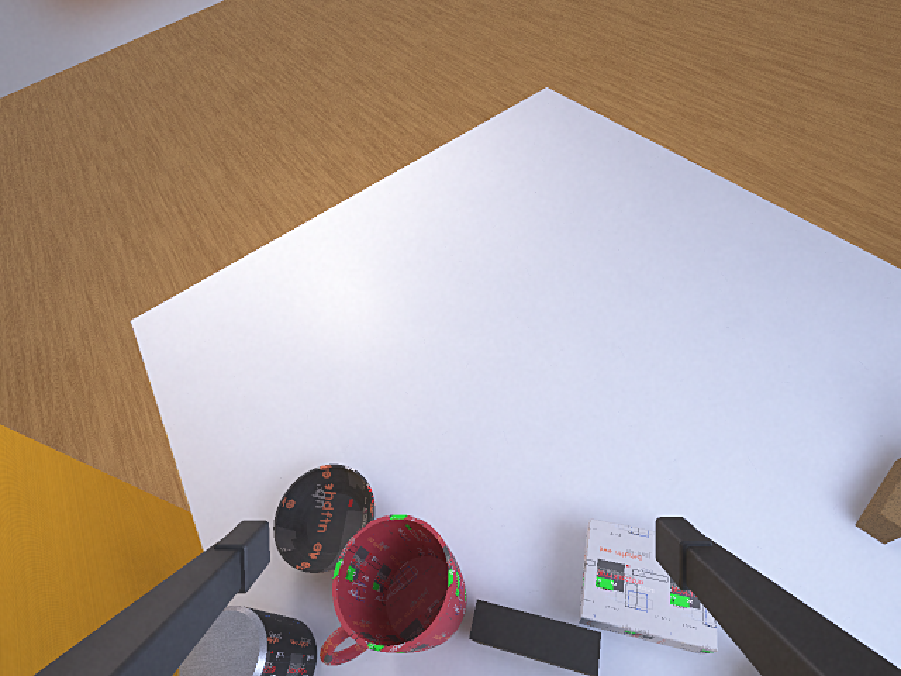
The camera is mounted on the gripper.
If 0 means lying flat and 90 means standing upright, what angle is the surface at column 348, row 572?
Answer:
89 deg
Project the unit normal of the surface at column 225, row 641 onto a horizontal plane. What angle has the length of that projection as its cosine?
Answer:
90 deg
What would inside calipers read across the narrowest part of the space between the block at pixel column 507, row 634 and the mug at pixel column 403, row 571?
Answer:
1.2 centimetres
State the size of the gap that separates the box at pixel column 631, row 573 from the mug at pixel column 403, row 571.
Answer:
10.0 centimetres
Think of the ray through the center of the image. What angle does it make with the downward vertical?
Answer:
36 deg
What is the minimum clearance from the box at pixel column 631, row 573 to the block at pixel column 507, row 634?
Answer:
0.7 centimetres
